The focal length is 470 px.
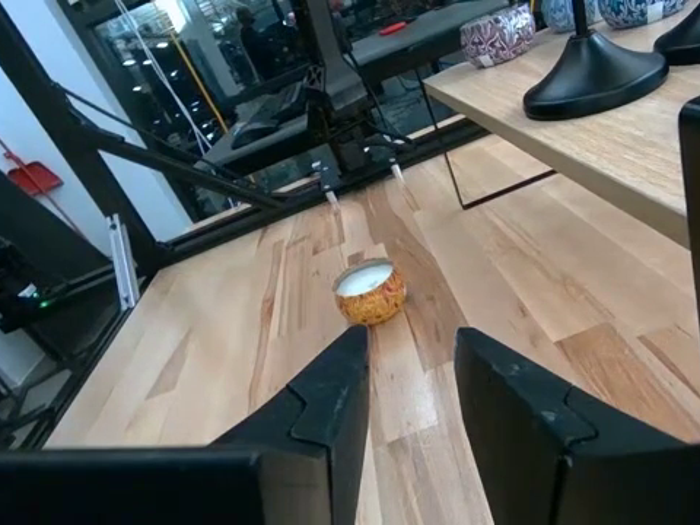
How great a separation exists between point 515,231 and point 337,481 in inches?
16.77

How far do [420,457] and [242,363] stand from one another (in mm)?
220

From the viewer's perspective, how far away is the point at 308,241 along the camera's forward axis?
64.2 centimetres

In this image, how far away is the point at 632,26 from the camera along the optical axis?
0.331 meters

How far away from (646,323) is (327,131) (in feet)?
1.721

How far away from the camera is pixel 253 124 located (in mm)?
1140

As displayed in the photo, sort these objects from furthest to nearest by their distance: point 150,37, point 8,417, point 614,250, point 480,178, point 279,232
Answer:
point 150,37, point 8,417, point 279,232, point 480,178, point 614,250

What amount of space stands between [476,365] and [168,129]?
4.073 metres

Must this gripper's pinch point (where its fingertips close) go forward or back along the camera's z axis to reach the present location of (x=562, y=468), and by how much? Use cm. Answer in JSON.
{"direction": "back", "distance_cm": 5.1}

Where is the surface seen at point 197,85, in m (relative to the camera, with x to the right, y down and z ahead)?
(-1.157, -1.351, 3.657)

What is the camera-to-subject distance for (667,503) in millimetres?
40

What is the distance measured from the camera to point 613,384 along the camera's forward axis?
26.3 centimetres

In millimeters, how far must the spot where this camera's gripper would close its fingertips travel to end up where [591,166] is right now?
115

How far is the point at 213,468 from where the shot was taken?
3.5 centimetres

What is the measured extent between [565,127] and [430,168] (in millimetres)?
479

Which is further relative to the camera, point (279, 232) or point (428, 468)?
point (279, 232)

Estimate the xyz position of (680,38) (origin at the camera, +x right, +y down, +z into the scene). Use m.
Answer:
(0.167, -0.114, 0.229)

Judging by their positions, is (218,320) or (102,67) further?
(102,67)

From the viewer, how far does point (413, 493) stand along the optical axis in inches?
10.13

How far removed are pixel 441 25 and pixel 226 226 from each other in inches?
27.93

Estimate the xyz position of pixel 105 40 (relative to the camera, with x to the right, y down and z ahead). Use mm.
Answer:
(-1747, -1595, 3462)

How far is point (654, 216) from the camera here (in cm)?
14.2

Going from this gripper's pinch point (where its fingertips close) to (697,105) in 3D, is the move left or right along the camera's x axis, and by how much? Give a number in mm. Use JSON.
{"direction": "right", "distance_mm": 65}

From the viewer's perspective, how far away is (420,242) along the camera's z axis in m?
0.508

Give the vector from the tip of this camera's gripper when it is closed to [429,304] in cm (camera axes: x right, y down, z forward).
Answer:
(5.2, 1.7, 29.6)

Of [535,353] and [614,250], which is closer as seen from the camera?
[535,353]

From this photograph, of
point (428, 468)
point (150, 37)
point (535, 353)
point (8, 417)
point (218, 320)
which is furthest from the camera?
point (150, 37)
